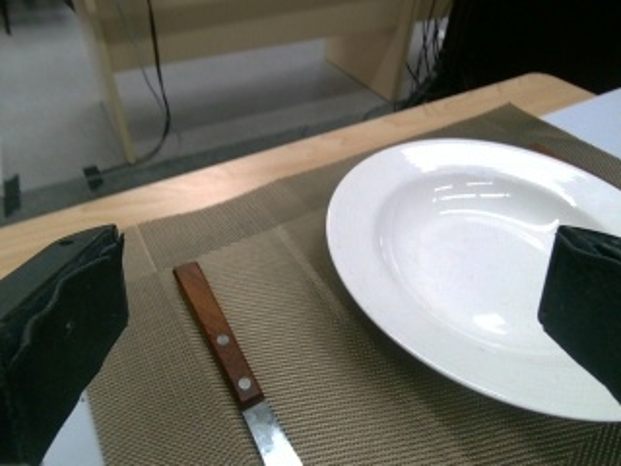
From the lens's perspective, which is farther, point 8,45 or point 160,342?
point 8,45

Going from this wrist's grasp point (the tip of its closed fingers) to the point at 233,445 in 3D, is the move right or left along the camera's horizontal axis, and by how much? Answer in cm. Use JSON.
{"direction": "left", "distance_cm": 3.9}

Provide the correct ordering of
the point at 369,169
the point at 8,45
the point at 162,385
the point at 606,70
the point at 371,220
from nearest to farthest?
the point at 162,385
the point at 371,220
the point at 369,169
the point at 606,70
the point at 8,45

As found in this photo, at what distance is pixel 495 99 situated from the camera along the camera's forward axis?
1.666ft

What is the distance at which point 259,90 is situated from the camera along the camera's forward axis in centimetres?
198.9

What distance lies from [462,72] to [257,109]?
85.0 cm

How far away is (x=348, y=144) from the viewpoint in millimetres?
422

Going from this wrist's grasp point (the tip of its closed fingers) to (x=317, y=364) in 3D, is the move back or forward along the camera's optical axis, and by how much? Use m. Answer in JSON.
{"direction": "forward", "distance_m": 0.116}

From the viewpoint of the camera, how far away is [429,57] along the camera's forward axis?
70.25 inches

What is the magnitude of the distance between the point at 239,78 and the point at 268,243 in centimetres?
196.8

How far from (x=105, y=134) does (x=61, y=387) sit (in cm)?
181.2

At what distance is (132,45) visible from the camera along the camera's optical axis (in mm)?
1231

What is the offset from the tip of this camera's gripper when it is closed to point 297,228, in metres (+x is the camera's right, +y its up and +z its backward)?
(-0.013, 0.005, -0.191)

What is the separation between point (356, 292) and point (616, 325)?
145 mm

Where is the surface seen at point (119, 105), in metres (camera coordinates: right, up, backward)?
(-0.642, 0.427, -1.376)

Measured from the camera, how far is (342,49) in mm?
2157

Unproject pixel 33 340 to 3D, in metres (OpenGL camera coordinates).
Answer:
(-0.040, -0.016, -0.059)

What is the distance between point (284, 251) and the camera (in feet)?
0.94

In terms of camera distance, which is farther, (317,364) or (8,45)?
(8,45)

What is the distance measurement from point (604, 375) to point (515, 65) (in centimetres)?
142.6

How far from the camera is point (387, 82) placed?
193.2 cm

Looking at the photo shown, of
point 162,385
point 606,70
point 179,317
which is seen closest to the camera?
point 162,385

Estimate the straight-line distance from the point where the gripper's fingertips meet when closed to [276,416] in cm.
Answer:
13.0

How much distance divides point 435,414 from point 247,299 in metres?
0.12

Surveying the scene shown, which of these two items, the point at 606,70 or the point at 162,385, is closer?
the point at 162,385

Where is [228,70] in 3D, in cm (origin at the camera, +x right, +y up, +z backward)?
(-42.5, 83.2, -213.9)

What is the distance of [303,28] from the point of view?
1.51 m
